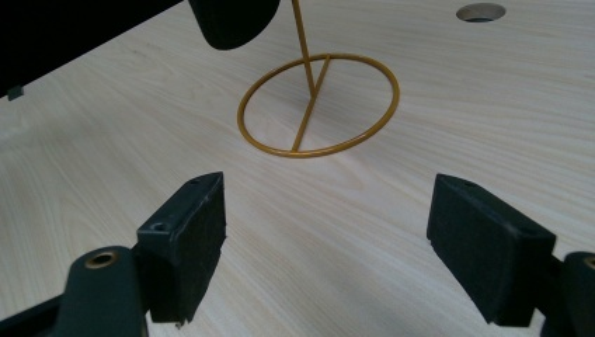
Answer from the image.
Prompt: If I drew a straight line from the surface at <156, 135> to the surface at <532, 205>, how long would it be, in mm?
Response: 329 millimeters

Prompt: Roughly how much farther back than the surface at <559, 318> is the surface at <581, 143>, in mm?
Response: 141 millimeters

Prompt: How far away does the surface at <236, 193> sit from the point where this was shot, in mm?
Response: 244 millimeters

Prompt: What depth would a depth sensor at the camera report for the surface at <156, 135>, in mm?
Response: 323 millimeters

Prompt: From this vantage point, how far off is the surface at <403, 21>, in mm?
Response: 362 millimeters

